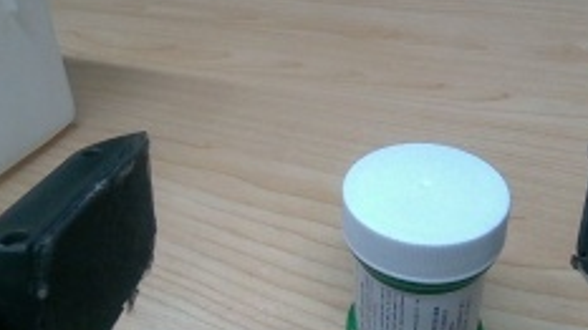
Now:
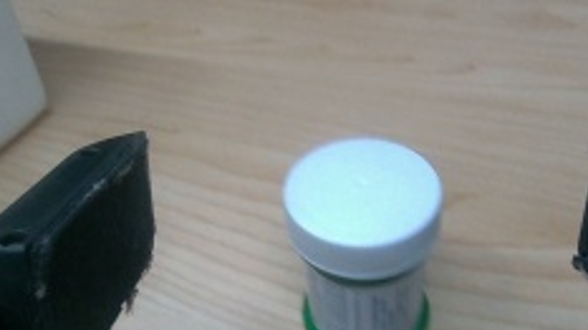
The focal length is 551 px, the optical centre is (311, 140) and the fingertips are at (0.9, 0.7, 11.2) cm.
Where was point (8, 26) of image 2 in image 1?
[45, 35]
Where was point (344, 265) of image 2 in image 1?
[409, 268]
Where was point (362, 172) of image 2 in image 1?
[425, 172]
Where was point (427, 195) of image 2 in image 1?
[497, 197]
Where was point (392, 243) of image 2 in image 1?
[461, 244]
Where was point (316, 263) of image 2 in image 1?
[377, 265]
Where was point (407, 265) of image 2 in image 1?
[476, 271]
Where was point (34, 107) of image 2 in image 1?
[63, 118]
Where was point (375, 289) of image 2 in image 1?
[437, 298]
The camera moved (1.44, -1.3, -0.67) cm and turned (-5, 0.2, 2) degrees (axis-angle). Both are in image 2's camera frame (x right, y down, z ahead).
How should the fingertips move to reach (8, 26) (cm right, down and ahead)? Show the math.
Same point in image 1: (45, 35)
Lens distortion: small
Without the rotation = (45, 35) rotated by (5, -0.2, -2) degrees = (33, -6)
Parallax in y = -6 - 26 = -32 px
Pixels from centre = -6 - 140 = -146 px
Depth = (focal length * move down - pixels from centre * move ahead) / parallax = (551 * (-1.3) - (-146) * (-0.67)) / (-32) = (-716.3 - 97.82) / (-32) = -814.12 / (-32) = 25.4 cm
Right of the camera = (x - centre x) * depth / focal length = (8 - 311) * 25.4 / 551 = -14.0 cm
Down from the camera = (y - centre y) * depth / focal length = (26 - 140) * 25.4 / 551 = -5.3 cm
From the fingertips = (right, down, depth) - fingertips = (-14.0, -5.3, 25.4) - (0.9, 0.7, 11.2) = (-14.9, -6.0, 14.2) cm
Between the fingers? no
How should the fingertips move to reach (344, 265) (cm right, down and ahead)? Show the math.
Same point in image 1: (409, 268)
Lens distortion: small
Without the rotation = (409, 268) rotated by (5, -0.2, -2) degrees = (409, 215)
Parallax in x = 409 - 344 = 65 px
Pixels from centre = 409 - 311 = 98 px
Depth = (focal length * move right - pixels from centre * move ahead) / parallax = (551 * 1.44 - 98 * (-0.67)) / 65 = (793.44 - (-65.66)) / 65 = 859.1 / 65 = 13.2 cm
Right of the camera = (x - centre x) * depth / focal length = (344 - 311) * 13.2 / 551 = 0.8 cm
Down from the camera = (y - centre y) * depth / focal length = (265 - 140) * 13.2 / 551 = 3.0 cm
From the fingertips = (right, down, depth) - fingertips = (0.8, 3.0, 13.2) - (0.9, 0.7, 11.2) = (-0.1, 2.3, 2.0) cm
Between the fingers? no
